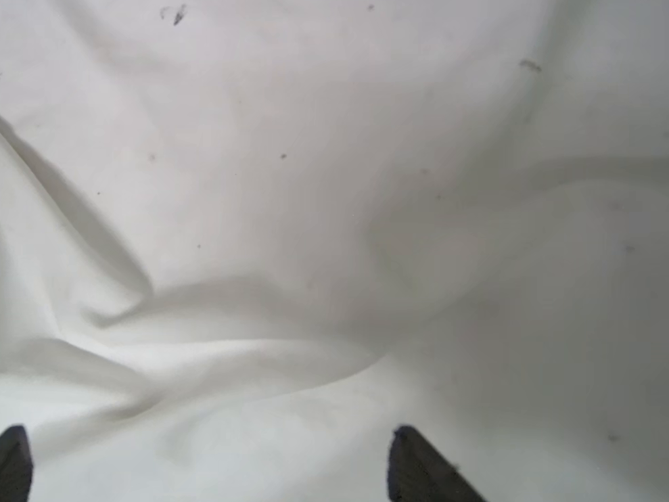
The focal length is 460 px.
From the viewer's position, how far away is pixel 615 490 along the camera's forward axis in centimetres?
15.9

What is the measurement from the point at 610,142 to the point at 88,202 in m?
0.203

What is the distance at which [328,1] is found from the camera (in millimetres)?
186

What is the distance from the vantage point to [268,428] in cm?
17.7

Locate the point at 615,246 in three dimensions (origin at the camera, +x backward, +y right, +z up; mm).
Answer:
(-164, 79, 3)

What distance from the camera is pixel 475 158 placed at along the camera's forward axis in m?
0.171

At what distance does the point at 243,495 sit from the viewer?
17.6cm

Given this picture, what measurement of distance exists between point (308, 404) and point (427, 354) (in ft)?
0.146

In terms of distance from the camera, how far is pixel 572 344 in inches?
6.45

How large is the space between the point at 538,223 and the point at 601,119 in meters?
0.035

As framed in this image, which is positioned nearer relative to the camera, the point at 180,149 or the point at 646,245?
the point at 646,245

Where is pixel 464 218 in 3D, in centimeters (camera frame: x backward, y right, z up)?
(-17.1, 4.1, 1.1)

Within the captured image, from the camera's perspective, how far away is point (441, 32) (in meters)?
0.176

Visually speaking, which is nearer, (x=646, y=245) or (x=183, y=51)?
(x=646, y=245)

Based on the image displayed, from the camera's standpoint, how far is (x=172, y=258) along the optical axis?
18.8 centimetres

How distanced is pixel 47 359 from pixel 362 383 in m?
0.146

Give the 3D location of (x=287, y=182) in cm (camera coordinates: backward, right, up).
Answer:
(-18.2, -1.9, 2.6)

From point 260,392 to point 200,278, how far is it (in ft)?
0.157

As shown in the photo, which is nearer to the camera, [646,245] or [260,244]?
[646,245]

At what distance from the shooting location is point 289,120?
0.604 feet

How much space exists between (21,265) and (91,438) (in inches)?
3.49
